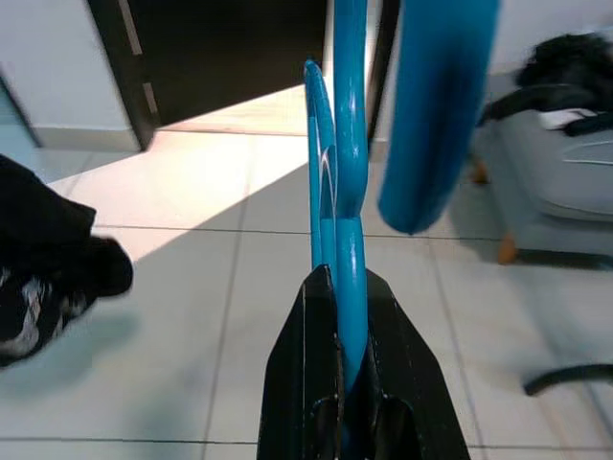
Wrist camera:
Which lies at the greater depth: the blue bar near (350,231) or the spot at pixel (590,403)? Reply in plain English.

The spot at pixel (590,403), I'd say.

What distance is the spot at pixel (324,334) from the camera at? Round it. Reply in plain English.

Maybe 3 inches.

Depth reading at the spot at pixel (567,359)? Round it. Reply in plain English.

It's roughly 35 inches from the lens.

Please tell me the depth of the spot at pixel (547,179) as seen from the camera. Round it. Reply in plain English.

It's roughly 31 inches from the lens.

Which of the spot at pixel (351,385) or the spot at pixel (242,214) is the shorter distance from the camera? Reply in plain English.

Closer: the spot at pixel (351,385)

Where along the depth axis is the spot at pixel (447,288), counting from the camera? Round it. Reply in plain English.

I'd estimate 39 inches.

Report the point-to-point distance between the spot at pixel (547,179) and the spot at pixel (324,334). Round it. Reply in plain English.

35 inches or so.

